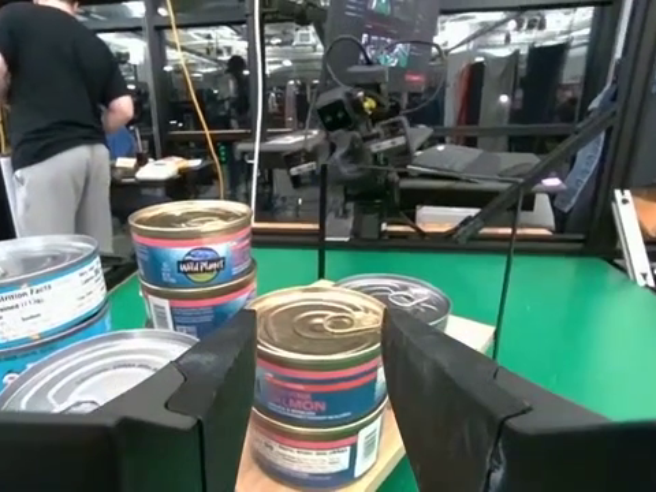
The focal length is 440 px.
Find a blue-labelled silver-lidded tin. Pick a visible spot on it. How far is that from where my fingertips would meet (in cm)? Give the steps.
Where the fingertips would meet: pixel (324, 327), depth ~ 11.0 cm
Blue-labelled silver-lidded tin: pixel (192, 234), depth ~ 28.6 cm
Forward = object depth - fingertip depth = 28.6 - 11.0 = 17.6 cm
Right of the fingertips ~ -6.9 cm
Down from the fingertips ~ -2.9 cm
Distance = sqrt(forward**2 + right**2 + down**2) = sqrt(17.6**2 + (-6.9)**2 + (-2.9)**2) = 19.1 cm
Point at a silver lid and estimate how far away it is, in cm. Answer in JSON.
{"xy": [3, 261], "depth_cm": 23.2}
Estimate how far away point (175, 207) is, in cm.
33.6
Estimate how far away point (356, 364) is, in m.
0.214
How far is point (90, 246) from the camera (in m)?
0.236
